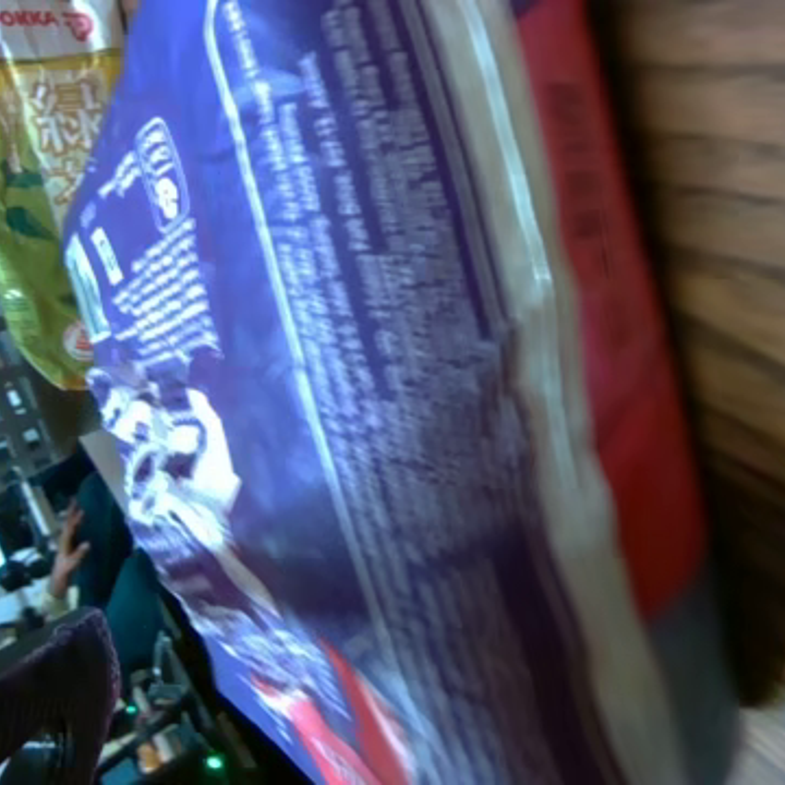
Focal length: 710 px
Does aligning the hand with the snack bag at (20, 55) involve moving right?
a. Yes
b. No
b
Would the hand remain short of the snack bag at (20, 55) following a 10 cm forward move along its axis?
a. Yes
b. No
a
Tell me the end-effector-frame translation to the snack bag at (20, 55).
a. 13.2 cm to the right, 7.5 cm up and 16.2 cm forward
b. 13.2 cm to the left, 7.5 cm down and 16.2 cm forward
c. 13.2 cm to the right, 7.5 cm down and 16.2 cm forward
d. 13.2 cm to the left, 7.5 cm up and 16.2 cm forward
d
